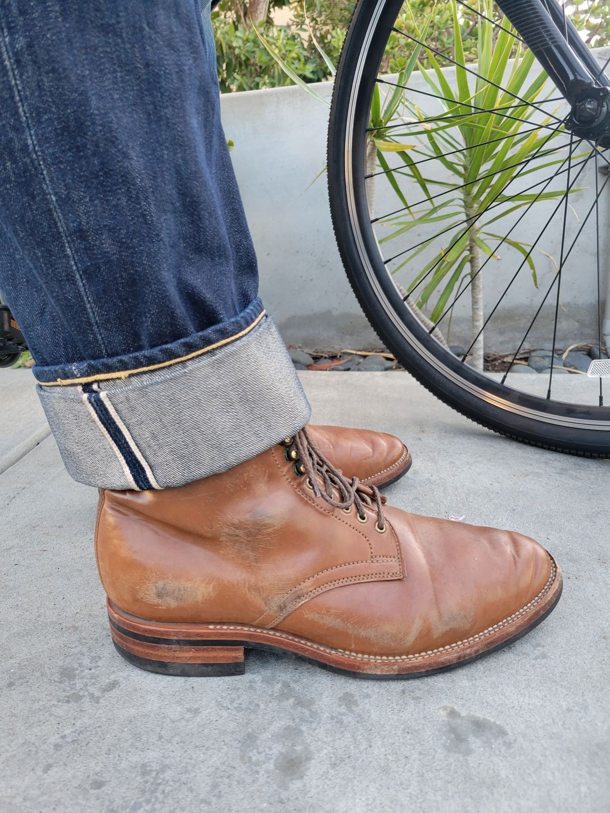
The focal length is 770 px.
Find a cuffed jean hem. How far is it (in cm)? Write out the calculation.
Pixel: (181, 416)
Edges: (59, 445), (300, 384)
Size in the image = sqrt((300 - 59)**2 + (445 - 384)**2) = 249 px
Physical size ~ 15.0 cm
Distance from the camera = focal length * physical size / size in the image = 770 * 15.0 / 249 = 46.4 cm
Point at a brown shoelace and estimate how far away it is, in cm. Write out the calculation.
Pixel: (333, 479)
Edges: (284, 441), (385, 522)
Size in the image = sqrt((385 - 284)**2 + (522 - 441)**2) = 129 px
Physical size ~ 8.9 cm
Distance from the camera = focal length * physical size / size in the image = 770 * 8.9 / 129 = 53.1 cm
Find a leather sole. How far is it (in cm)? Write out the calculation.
Pixel: (235, 639)
Edges: (118, 649), (554, 606)
Size in the image = sqrt((554 - 118)**2 + (649 - 606)**2) = 438 px
Physical size ~ 29.8 cm
Distance from the camera = focal length * physical size / size in the image = 770 * 29.8 / 438 = 52.4 cm
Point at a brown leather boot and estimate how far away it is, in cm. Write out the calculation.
Pixel: (307, 573)
Edges: (99, 557), (558, 593)
Size in the image = sqrt((558 - 99)**2 + (593 - 557)**2) = 460 px
Physical size ~ 30.8 cm
Distance from the camera = focal length * physical size / size in the image = 770 * 30.8 / 460 = 51.6 cm
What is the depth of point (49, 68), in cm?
39.2
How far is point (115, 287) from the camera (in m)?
0.428
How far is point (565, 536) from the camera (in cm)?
65.8
